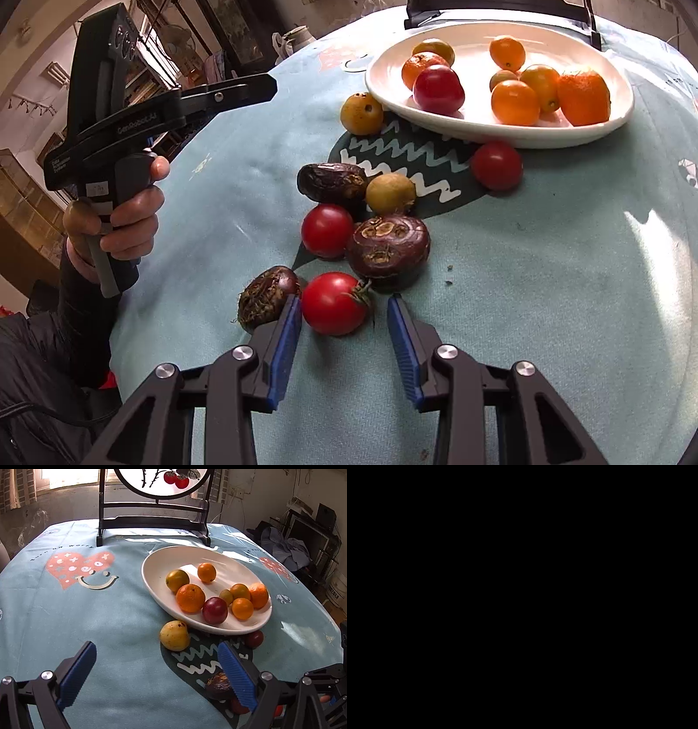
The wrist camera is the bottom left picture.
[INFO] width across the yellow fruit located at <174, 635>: 36 millimetres
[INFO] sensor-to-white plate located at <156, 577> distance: 297 millimetres
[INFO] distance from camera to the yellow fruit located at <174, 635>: 186 millimetres
